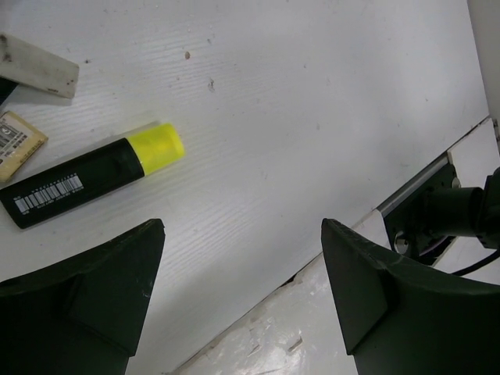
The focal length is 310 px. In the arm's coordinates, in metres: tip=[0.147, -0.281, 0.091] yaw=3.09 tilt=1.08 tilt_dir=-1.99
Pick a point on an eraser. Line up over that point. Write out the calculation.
Eraser: pixel (21, 138)
Where the gripper would land: (178, 222)
Error right in the image: about -0.092 m
Error up in the image: about 0.045 m
Image right, in the arm's axes = (cos(yaw), sin(yaw)) = (cos(3.09), sin(3.09)) = (-0.999, 0.052)
Image up, in the arm's axes = (-sin(yaw), cos(yaw)) = (-0.052, -0.999)
Move = error right * image right + error up * image up = -0.092 * (-0.999, 0.052) + 0.045 * (-0.052, -0.999) = (0.090, -0.050) m
Goal = tip + move = (0.147, -0.281) + (0.090, -0.050) = (0.237, -0.331) m
Length of the move = sqrt(0.090^2 + (-0.050)^2) = 0.103 m
Lined up before moving (within 0.02 m)? 0.103 >= 0.02, so no
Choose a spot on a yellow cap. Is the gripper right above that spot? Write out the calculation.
Yellow cap: pixel (158, 148)
Where the gripper would land: (178, 222)
Error right in the image: about -0.020 m
Error up in the image: about 0.049 m
Image right, in the arm's axes = (cos(yaw), sin(yaw)) = (cos(3.09), sin(3.09)) = (-0.999, 0.052)
Image up, in the arm's axes = (-sin(yaw), cos(yaw)) = (-0.052, -0.999)
Move = error right * image right + error up * image up = -0.020 * (-0.999, 0.052) + 0.049 * (-0.052, -0.999) = (0.017, -0.050) m
Goal = tip + move = (0.147, -0.281) + (0.017, -0.050) = (0.164, -0.331) m
Length of the move = sqrt(0.017^2 + (-0.050)^2) = 0.053 m
Lined up (within 0.02 m)? 0.053 >= 0.02, so no
